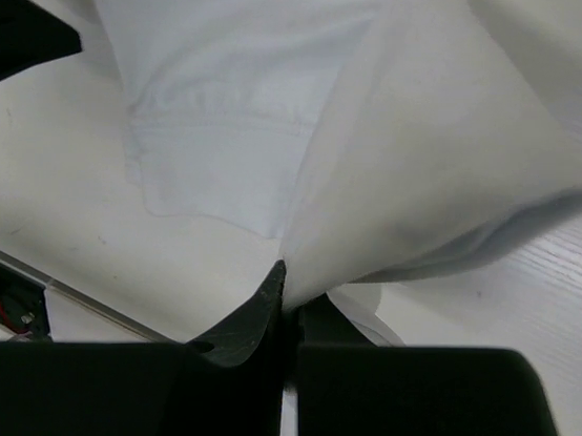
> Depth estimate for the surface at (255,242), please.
302 millimetres
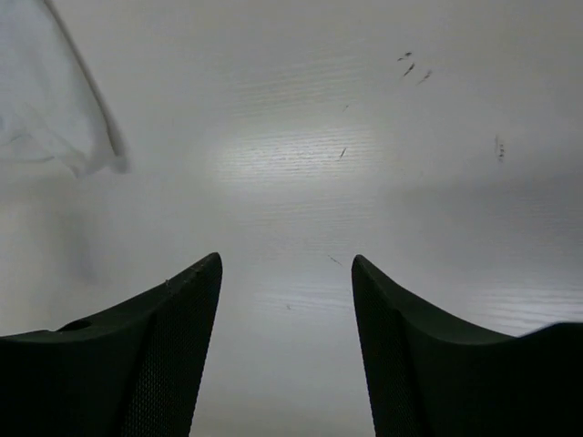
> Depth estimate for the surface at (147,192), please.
395 millimetres
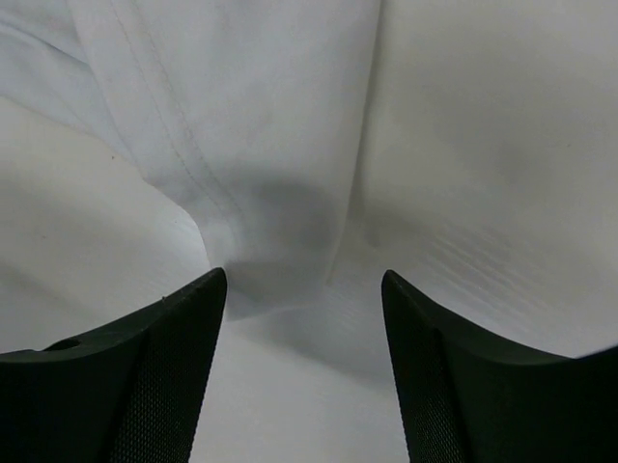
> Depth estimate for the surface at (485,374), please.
57 millimetres
